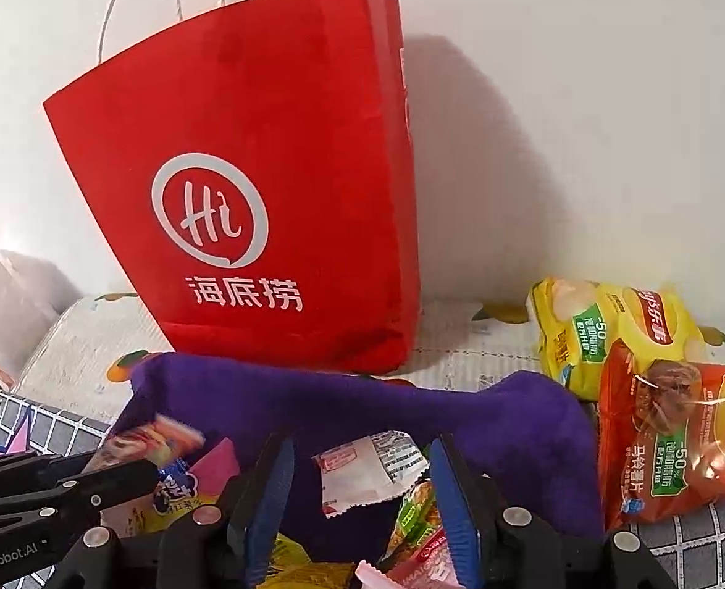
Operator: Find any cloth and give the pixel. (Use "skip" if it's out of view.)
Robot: (509, 420)
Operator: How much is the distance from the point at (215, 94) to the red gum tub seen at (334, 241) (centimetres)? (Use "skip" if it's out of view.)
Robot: skip
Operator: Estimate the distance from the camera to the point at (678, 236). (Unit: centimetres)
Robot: Roughly 27.4 centimetres from the viewpoint.
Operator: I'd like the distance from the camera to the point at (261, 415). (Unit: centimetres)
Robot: Approximately 26.1 centimetres.
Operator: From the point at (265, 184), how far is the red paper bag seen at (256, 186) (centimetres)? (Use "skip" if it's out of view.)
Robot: About 0.5 centimetres apart.
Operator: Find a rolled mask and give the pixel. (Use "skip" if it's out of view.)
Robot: skip
